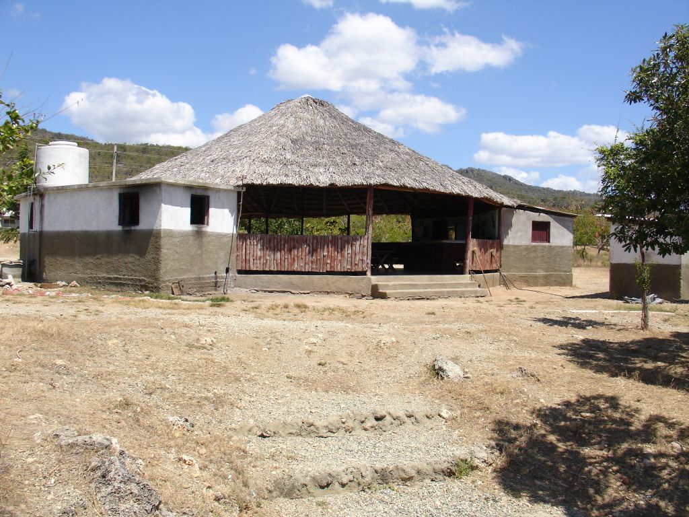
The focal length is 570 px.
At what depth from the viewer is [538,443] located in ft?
20.5

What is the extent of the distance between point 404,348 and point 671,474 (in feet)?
13.2

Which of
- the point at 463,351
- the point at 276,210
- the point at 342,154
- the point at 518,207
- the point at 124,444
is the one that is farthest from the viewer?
the point at 276,210

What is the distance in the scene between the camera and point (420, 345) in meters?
9.04

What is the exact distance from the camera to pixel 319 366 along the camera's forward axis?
7.89 metres

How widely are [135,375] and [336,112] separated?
13.2 metres

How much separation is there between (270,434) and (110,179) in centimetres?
3696

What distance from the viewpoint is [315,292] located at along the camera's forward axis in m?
14.6

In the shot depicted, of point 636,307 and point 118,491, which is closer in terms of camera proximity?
point 118,491

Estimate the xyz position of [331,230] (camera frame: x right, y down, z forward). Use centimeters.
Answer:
(-66, -141, 2875)

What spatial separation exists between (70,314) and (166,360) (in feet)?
10.4

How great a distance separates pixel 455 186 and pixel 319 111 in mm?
4909

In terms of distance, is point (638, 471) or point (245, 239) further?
point (245, 239)

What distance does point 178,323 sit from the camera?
8898mm

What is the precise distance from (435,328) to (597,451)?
4475 millimetres

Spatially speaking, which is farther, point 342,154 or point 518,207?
point 518,207

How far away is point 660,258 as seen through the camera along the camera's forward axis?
51.3ft

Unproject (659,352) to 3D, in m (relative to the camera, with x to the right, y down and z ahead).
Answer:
(5.15, 1.54, 9.33)

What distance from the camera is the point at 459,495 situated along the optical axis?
533cm

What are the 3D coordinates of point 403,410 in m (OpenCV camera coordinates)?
(0.69, 1.77, 6.66)

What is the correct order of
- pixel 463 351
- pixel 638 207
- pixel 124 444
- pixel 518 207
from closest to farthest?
pixel 124 444 → pixel 638 207 → pixel 463 351 → pixel 518 207

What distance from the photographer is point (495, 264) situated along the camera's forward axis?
717 inches

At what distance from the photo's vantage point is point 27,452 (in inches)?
158
